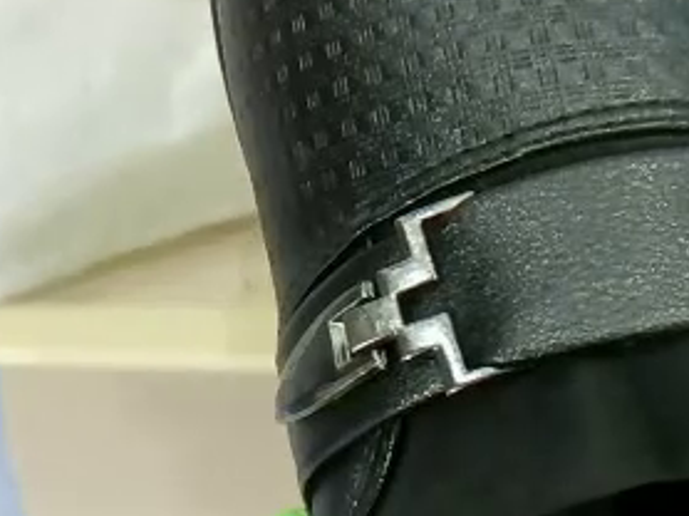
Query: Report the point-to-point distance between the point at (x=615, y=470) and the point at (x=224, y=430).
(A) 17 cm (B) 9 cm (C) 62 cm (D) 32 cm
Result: D
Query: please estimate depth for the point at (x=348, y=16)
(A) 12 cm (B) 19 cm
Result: A
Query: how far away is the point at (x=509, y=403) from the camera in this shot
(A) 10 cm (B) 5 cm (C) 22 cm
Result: A
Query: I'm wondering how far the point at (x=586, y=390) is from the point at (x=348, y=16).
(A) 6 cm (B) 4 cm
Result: A
